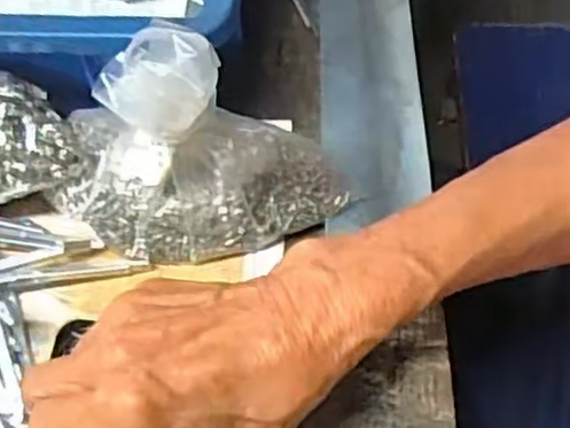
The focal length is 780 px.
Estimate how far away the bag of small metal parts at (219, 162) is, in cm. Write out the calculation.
Opposite edges: (128, 43), (320, 228)
Actual size ≈ 11.2 cm
Apparent size = √((320 − 128)² + (228 − 43)²) = 267 px
Distance = focal length × actual size ÷ apparent size = 780 × 11.2 ÷ 267 = 32.7 cm
